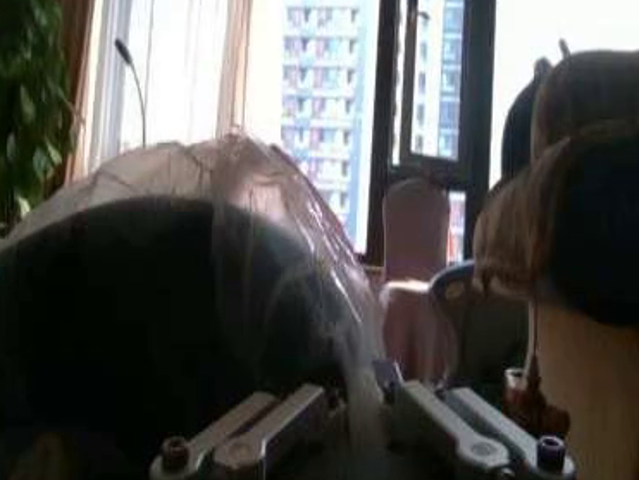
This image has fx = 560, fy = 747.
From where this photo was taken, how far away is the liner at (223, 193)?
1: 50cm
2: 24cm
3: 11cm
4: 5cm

2: 24cm

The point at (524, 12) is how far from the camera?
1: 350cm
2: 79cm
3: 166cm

1: 350cm

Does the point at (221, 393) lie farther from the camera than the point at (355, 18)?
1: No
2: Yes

1: No

